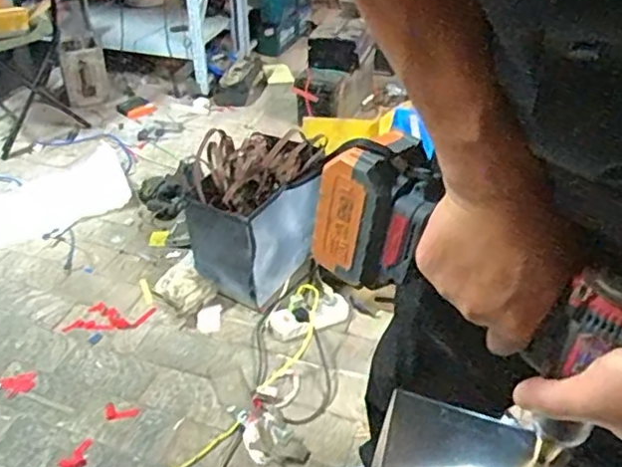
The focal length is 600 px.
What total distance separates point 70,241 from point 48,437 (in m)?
0.68

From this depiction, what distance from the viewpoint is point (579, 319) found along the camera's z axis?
1.318 feet

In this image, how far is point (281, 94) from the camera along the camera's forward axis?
8.222ft

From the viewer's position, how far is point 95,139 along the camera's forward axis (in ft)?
7.39

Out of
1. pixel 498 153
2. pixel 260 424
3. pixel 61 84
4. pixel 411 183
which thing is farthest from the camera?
pixel 61 84

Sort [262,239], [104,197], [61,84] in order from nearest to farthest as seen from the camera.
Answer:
[262,239]
[104,197]
[61,84]

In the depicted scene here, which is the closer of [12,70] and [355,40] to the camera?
[355,40]

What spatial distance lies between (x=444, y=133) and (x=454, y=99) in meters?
0.03

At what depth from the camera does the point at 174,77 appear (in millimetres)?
2608

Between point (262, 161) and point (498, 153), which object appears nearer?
point (498, 153)

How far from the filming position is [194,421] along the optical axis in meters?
1.26

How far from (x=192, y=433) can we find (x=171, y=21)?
1774 mm

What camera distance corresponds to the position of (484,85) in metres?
0.36

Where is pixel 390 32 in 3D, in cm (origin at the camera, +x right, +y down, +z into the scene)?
(4.6, -11.7, 35.3)

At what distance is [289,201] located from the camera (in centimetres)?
148.4

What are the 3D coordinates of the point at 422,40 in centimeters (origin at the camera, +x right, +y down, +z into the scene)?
(6.4, -11.1, 35.2)

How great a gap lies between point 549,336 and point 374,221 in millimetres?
144

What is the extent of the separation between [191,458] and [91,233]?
0.85m

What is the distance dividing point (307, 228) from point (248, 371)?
0.42 m

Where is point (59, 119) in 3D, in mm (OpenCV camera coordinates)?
(-1010, -455, 2331)

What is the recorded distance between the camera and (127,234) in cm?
178.0

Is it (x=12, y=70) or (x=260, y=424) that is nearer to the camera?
(x=260, y=424)

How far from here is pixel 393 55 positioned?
1.191 feet
